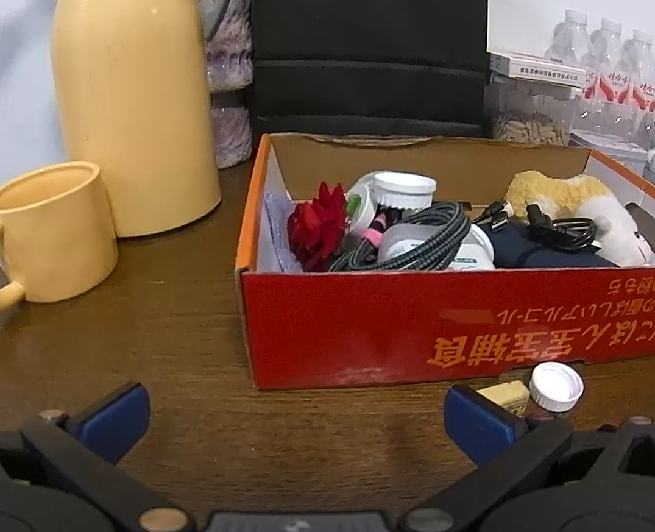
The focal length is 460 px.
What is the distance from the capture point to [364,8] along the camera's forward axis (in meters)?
0.428

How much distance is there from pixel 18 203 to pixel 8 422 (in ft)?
0.615

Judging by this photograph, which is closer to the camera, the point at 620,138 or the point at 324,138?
the point at 324,138

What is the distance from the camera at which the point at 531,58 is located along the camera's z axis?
16.17 inches

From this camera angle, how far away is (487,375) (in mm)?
227

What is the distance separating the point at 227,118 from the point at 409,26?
23.1 centimetres

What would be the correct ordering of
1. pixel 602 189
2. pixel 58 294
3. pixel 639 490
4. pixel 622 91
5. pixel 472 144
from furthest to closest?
pixel 622 91 → pixel 472 144 → pixel 602 189 → pixel 58 294 → pixel 639 490

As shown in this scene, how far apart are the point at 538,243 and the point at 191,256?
0.257 meters

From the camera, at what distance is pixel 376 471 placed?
0.181 metres

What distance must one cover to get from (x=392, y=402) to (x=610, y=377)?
0.136 m

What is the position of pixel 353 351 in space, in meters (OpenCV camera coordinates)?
(0.012, 0.040, 0.208)

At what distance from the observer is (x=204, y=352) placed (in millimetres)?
248

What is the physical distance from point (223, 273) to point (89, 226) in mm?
103

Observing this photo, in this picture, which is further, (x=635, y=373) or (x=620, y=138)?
(x=620, y=138)

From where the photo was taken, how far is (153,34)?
11.79 inches

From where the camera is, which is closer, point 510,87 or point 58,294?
point 58,294

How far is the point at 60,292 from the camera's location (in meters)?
0.283

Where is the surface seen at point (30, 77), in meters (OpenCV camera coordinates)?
(-0.448, -0.296, 0.540)

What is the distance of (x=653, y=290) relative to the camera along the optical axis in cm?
20.4

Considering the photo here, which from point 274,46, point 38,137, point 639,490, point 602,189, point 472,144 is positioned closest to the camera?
point 639,490

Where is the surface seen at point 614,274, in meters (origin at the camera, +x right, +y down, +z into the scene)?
(0.145, 0.003, 0.195)

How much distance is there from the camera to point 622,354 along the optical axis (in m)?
0.231

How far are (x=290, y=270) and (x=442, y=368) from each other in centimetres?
11.0
